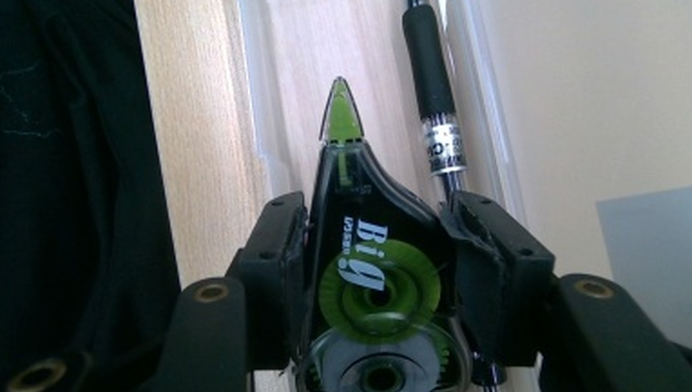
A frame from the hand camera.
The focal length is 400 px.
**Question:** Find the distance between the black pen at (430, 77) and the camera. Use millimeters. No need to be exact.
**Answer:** 131

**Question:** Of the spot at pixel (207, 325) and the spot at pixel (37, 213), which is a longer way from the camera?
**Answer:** spot at pixel (37, 213)

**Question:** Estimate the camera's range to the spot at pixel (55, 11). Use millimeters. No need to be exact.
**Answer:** 195

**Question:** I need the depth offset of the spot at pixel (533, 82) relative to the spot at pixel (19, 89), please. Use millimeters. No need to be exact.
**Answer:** -25

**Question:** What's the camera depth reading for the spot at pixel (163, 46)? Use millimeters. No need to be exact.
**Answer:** 151

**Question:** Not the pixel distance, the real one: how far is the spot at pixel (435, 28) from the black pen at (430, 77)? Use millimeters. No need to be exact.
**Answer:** 18

